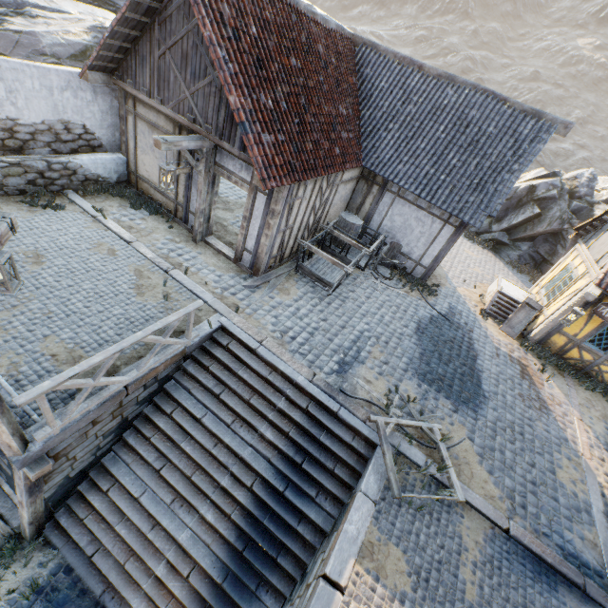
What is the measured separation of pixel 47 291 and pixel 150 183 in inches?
184

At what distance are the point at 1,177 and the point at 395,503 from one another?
11.7 metres

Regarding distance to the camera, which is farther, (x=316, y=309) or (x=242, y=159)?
(x=316, y=309)

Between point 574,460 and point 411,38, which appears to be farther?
point 411,38

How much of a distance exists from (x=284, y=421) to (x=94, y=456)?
3829mm

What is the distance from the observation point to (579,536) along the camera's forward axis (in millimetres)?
6191

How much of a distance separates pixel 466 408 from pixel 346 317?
12.7ft

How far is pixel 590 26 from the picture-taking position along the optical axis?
7138 centimetres

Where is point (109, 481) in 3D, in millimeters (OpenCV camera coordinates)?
(-4029, 3674, 6305)

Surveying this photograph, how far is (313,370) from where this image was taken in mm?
7094

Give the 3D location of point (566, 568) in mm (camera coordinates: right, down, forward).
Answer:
(4810, 4845, 5566)

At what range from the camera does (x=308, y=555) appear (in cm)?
572

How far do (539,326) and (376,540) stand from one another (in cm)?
990

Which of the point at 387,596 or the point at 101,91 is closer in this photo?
the point at 387,596

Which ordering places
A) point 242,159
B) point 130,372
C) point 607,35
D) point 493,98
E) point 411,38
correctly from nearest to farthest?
point 130,372
point 242,159
point 493,98
point 411,38
point 607,35

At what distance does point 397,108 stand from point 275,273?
7035 mm

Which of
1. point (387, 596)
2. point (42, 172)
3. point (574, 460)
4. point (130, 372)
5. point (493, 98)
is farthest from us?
point (493, 98)

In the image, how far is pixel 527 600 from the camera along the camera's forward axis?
506 centimetres

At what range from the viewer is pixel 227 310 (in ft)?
24.6

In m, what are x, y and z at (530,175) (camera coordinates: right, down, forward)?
(14.08, -8.00, 18.89)

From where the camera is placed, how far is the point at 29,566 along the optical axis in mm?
5742

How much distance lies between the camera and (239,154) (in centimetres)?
697

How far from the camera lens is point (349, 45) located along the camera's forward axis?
10.5 m
